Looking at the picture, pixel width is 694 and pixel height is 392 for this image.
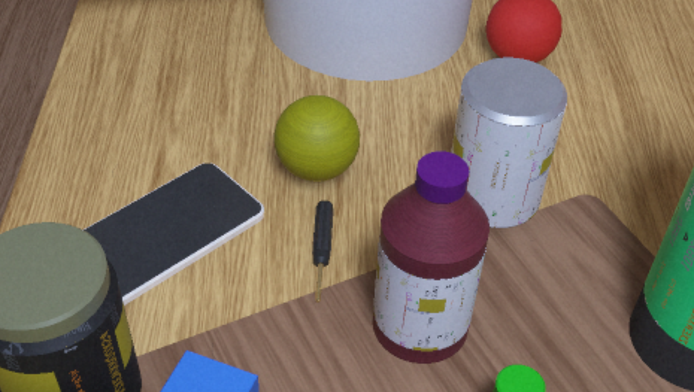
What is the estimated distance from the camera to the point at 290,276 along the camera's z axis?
0.654 metres

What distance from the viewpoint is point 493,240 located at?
684 mm

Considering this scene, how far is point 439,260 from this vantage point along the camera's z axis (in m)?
0.531

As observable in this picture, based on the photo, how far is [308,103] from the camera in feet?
2.257

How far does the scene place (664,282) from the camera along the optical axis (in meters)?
0.566

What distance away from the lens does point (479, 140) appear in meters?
0.637

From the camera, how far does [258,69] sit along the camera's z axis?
2.698 feet

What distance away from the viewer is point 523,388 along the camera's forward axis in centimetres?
53.9
